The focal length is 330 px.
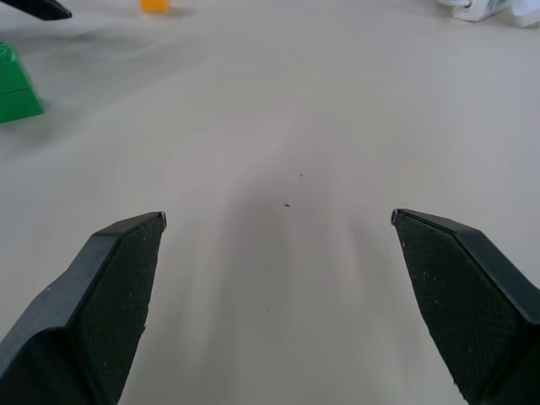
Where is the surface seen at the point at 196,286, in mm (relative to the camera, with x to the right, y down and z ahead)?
(-28, 35, 137)

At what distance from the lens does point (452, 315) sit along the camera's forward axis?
0.238 ft

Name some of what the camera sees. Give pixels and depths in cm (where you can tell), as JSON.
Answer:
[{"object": "orange-yellow cube", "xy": [153, 6]}, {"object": "green cube", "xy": [17, 89], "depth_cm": 20.4}]

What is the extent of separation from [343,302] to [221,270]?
5.3cm

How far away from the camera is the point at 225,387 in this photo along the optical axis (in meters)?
0.11

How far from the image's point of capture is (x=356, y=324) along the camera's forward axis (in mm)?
127

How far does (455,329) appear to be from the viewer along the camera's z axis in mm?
72

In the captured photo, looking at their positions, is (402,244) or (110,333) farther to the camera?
(402,244)

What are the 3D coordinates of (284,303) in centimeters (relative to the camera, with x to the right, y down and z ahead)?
(0.8, 4.1, 13.4)

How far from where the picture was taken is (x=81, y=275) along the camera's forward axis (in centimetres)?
6.3

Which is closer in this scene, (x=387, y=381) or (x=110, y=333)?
(x=110, y=333)

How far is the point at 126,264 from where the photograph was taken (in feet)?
0.24

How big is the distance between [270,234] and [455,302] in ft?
0.32

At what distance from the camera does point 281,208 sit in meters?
0.17

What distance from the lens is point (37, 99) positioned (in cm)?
21.6

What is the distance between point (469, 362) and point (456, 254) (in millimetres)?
22

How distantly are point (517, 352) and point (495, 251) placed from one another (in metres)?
0.02

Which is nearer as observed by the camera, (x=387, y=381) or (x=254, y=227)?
(x=387, y=381)
